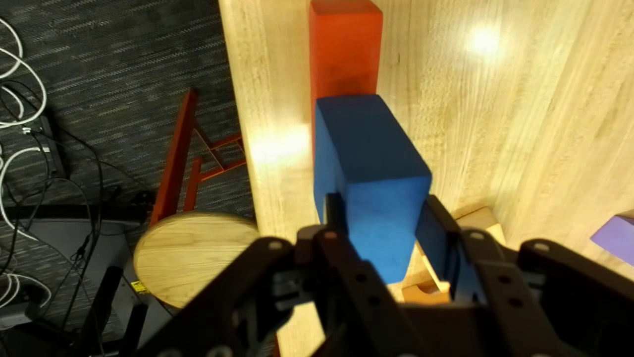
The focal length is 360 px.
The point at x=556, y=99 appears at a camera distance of 10.9 inches.
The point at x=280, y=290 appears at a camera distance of 4.5 inches.
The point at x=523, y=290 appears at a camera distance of 3.6 inches.
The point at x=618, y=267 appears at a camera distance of 16.9 inches.
